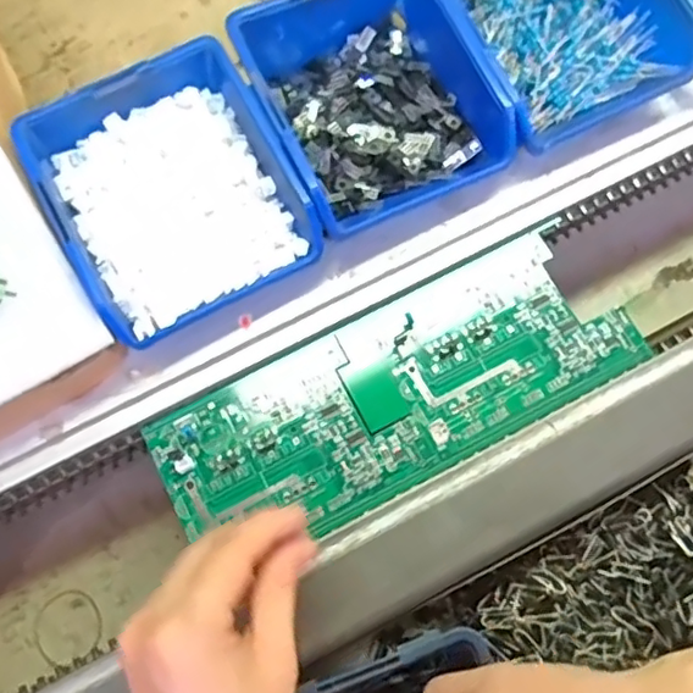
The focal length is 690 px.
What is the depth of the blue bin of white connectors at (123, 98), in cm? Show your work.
Opposite edges: (111, 75), (227, 305)
Actual size ≈ 13.7 cm
Size in the image = √((227 − 111)² + (305 − 75)²) = 258 px
Depth = focal length × actual size ÷ size in the image = 690 × 13.7 ÷ 258 = 36.6 cm
